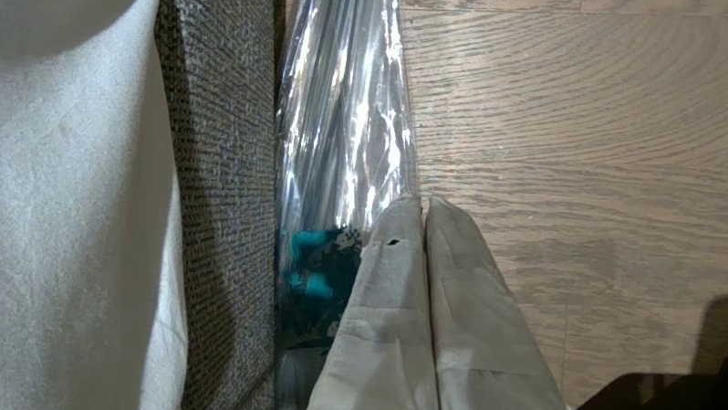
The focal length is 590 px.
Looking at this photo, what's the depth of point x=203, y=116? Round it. ~26 centimetres
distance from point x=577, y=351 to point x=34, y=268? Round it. ~51 centimetres
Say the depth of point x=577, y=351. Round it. ~54 centimetres
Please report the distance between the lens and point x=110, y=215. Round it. ~16 centimetres
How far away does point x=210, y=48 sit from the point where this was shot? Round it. ~27 centimetres
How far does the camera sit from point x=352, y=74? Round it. ~50 centimetres
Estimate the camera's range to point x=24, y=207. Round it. ~13 centimetres
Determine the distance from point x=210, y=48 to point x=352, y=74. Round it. ~24 centimetres
